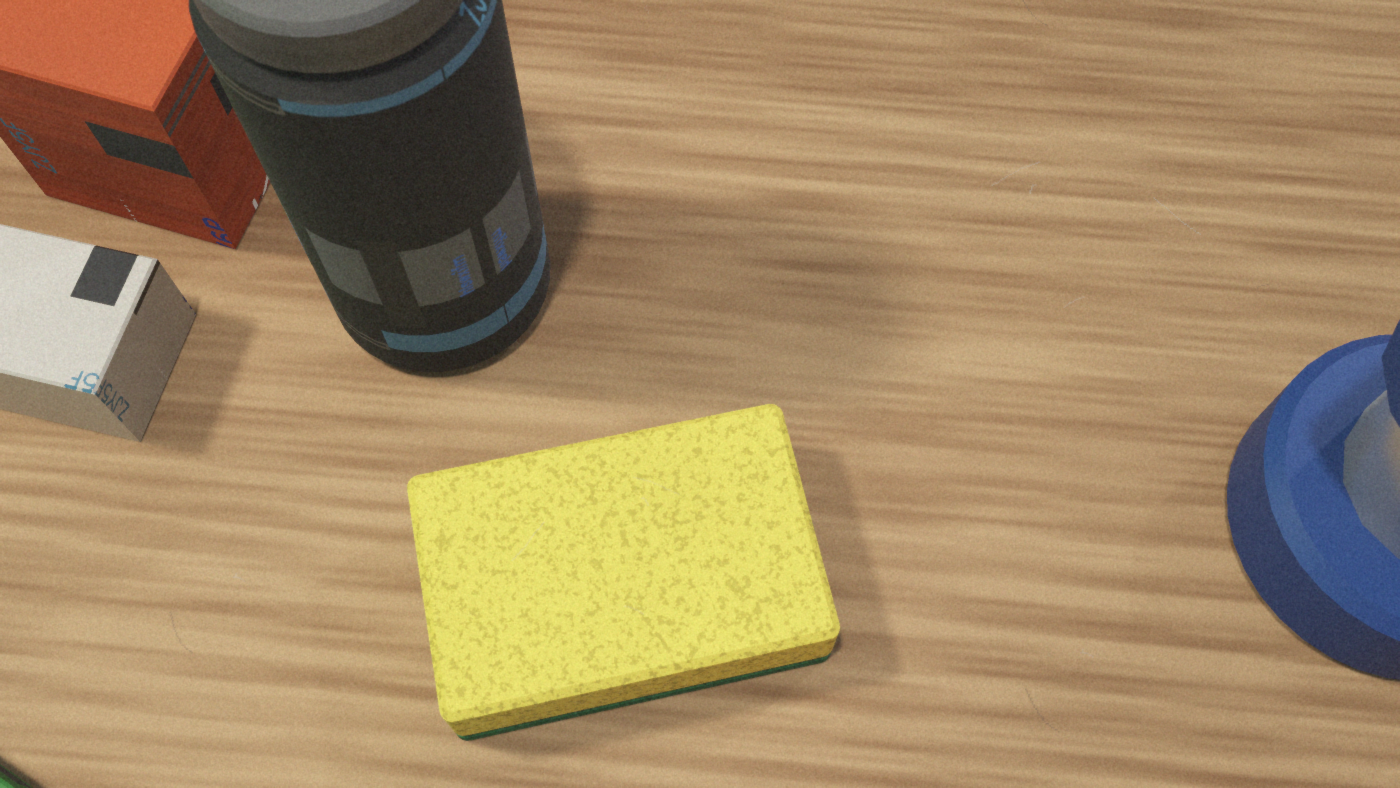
Q1. Verify: the spot at 1107,110 has smaller depth from the camera than the sponge located at 618,571.
A1. no

Q2. Give the depth of the spot at 1278,411 relative to the camera. Round it.
A2. roughly 14 inches

Q3. Camera-to-spot at 797,776 range? Round it.
A3. roughly 14 inches

